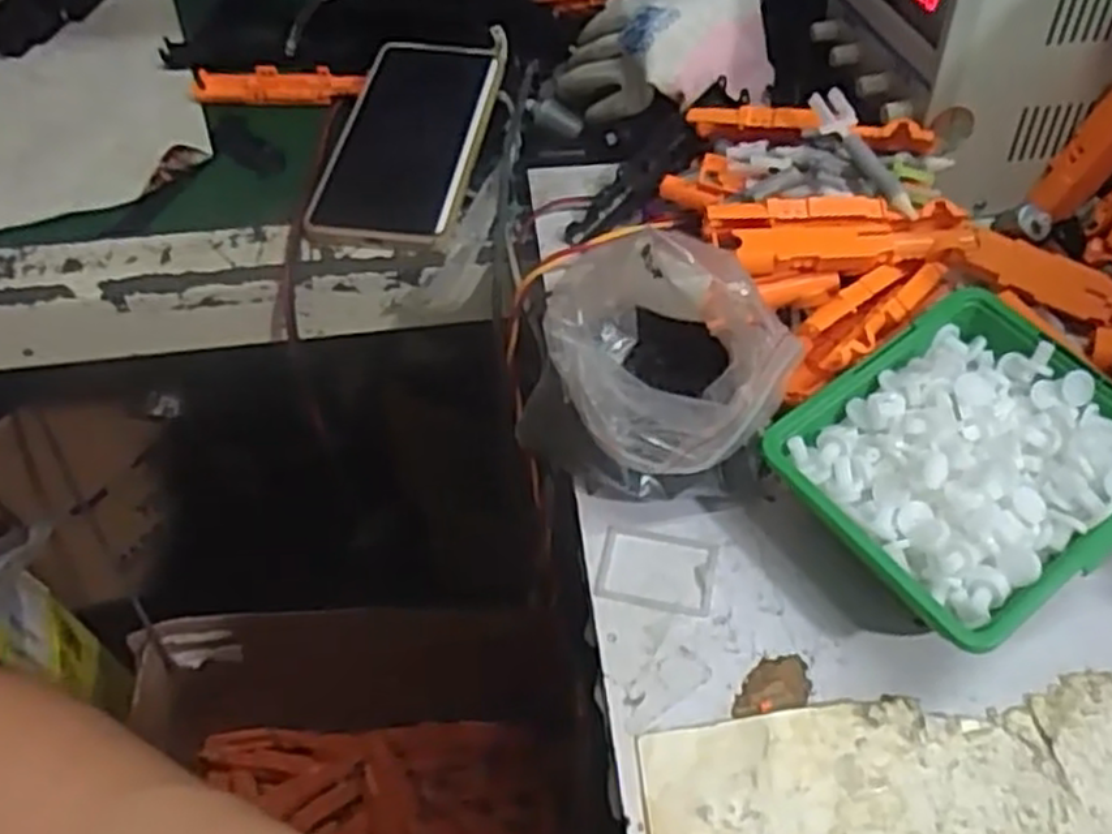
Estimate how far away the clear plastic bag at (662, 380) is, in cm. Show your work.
Edges: (543, 348), (804, 350)
Physical size ≈ 10.4 cm
Size in pixels = √((804 - 543)² + (350 - 348)²) = 261 px
Focal length ≈ 950 px
Distance = focal length × physical size / size in pixels = 950 × 10.4 / 261 = 37.9 cm
